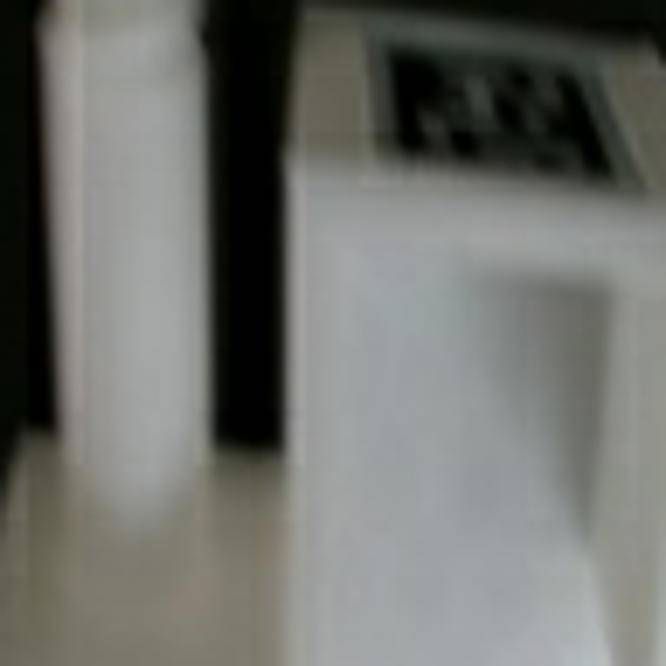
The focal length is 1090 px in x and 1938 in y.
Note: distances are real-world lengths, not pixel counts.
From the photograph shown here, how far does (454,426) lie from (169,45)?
42 mm

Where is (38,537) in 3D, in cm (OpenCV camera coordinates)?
(-3.2, 1.2, 12.2)

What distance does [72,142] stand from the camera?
0.108m

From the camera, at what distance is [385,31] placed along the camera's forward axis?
0.118m

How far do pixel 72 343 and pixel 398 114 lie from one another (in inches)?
1.41

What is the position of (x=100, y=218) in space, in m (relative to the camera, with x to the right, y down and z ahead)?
(-0.022, -0.006, 0.109)

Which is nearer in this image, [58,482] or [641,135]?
[641,135]

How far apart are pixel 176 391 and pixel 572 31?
0.048 m

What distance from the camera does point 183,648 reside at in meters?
0.115

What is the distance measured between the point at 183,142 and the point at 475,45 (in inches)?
1.24

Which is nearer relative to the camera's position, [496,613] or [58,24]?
[58,24]

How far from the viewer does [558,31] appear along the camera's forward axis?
0.120 metres

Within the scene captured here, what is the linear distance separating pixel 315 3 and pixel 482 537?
1.61 inches

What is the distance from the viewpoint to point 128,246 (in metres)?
0.110

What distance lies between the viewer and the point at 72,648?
4.45 inches

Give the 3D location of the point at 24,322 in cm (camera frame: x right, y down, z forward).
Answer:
(-3.5, -0.1, 12.8)

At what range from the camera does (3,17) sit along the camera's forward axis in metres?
0.120

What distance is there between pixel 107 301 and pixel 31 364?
2.2cm

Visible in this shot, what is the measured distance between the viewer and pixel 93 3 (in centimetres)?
10.4

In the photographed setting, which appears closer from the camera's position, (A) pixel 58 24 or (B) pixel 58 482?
(A) pixel 58 24

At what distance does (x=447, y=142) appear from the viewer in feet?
0.337
